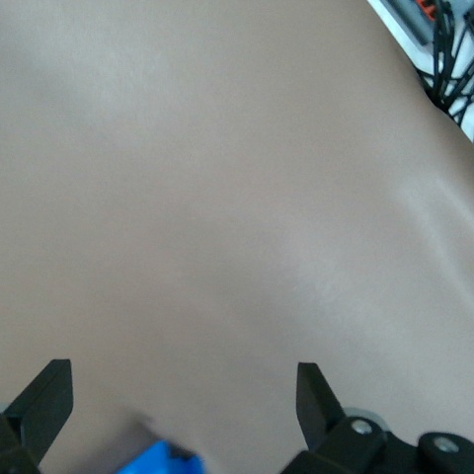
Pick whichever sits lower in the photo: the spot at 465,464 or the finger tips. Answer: The spot at 465,464.
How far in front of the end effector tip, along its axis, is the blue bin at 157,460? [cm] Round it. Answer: 29 cm.
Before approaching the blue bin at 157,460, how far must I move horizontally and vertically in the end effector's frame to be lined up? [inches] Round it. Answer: 2 in to the left, then 9 in down.
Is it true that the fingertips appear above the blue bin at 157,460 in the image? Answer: Yes.
